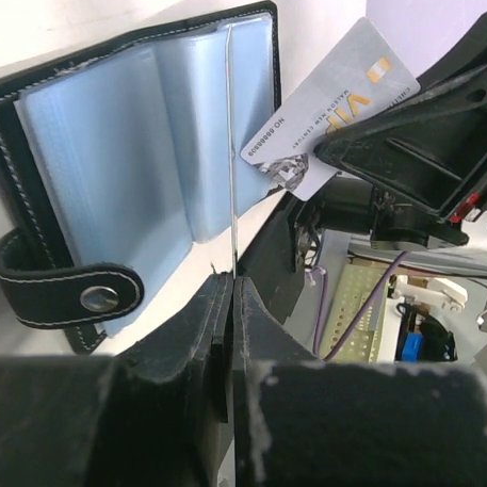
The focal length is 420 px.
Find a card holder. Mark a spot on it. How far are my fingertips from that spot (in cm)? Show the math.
Where the fingertips would meet: pixel (234, 280), depth ~ 15.0 cm
Card holder: pixel (107, 138), depth ~ 14.5 cm
Ahead = object depth - fingertip depth = 14.5 - 15.0 = -0.5 cm
Right of the fingertips ~ -4.5 cm
Down from the fingertips ~ -5.0 cm
Total distance = sqrt(ahead**2 + right**2 + down**2) = sqrt((-0.5)**2 + (-4.5)**2 + (-5.0)**2) = 6.7 cm
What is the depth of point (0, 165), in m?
0.113
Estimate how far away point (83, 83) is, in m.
0.132
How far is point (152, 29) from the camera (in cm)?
16.8
